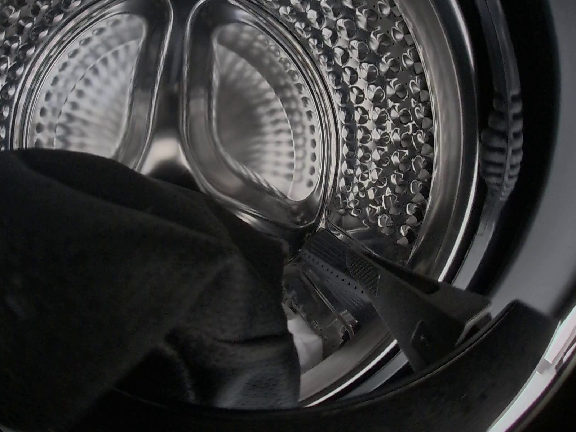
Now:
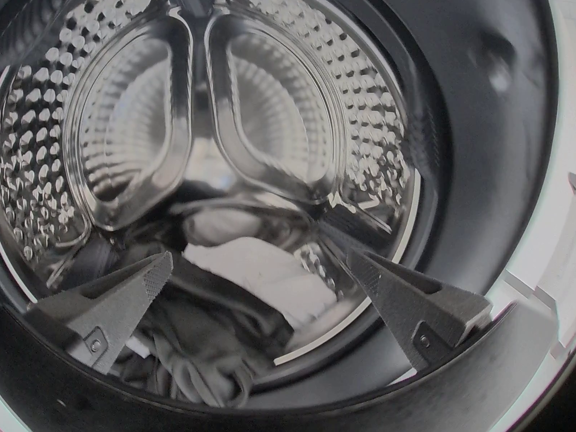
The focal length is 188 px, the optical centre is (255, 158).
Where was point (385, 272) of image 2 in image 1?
on the gripper
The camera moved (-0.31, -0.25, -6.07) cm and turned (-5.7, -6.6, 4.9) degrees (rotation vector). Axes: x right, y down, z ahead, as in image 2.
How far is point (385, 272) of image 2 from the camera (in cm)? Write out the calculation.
Same point in image 1: it moves with the camera, so can't triangulate
Depth ≈ 6.3 cm
